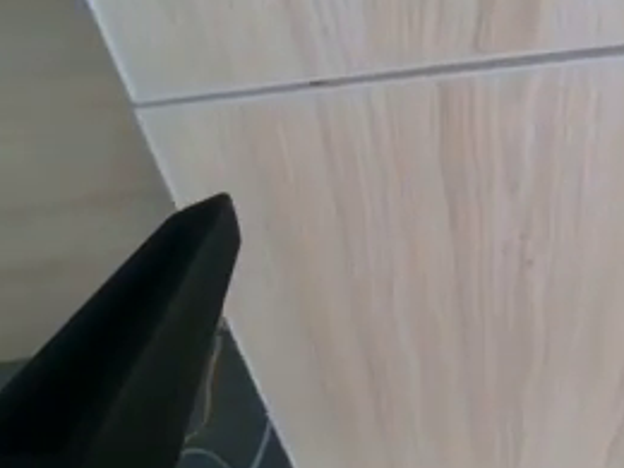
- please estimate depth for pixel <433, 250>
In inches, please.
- 21.5 inches
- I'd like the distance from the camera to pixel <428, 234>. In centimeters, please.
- 53.1 centimeters
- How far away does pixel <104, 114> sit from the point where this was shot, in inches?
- 42.9 inches
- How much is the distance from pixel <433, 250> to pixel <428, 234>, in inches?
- 0.8 inches
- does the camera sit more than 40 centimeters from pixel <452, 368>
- Yes
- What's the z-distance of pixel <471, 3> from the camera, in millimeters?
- 394 millimeters
